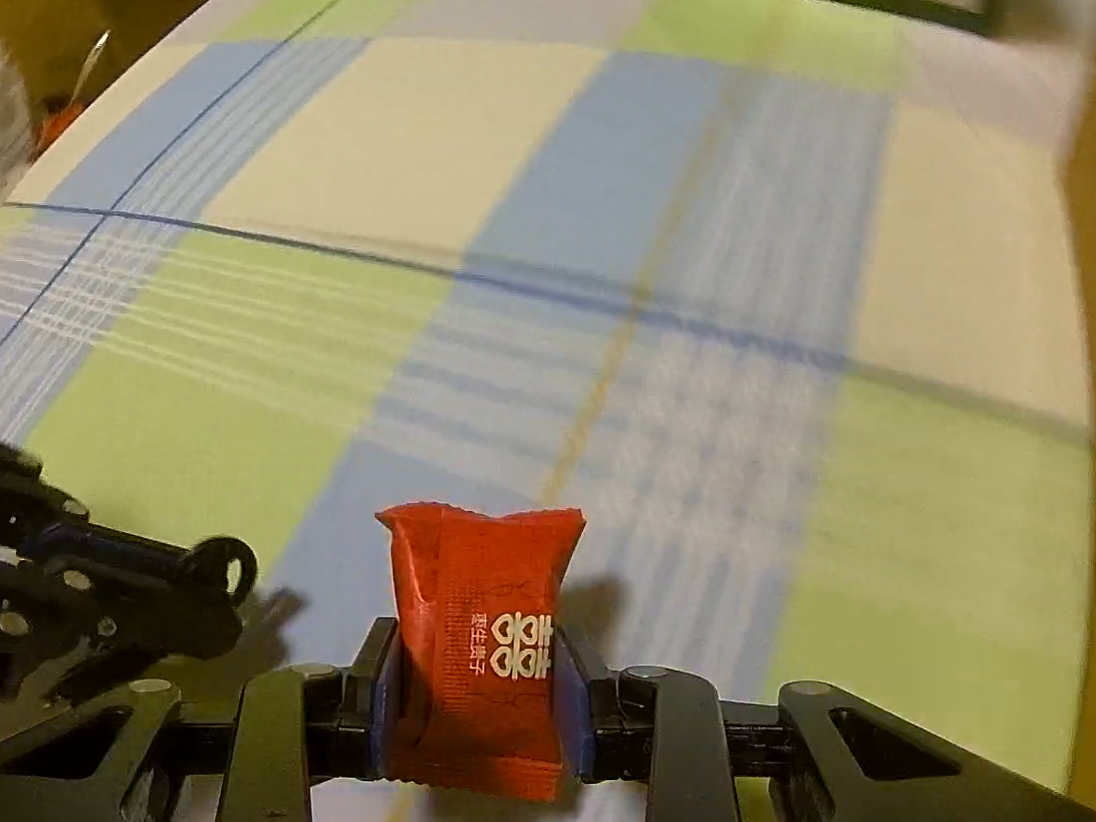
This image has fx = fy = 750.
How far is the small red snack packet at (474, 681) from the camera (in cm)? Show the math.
Actual size ≈ 5.4 cm
Edge pixels: (470, 788), (481, 515)
Apparent size = sqrt((481 - 470)^2 + (788 - 515)^2) = 273 px
Depth = focal length * actual size / apparent size = 750 * 5.4 / 273 = 14.8 cm
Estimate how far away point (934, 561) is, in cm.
17.2
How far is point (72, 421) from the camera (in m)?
0.258
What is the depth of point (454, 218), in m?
0.272
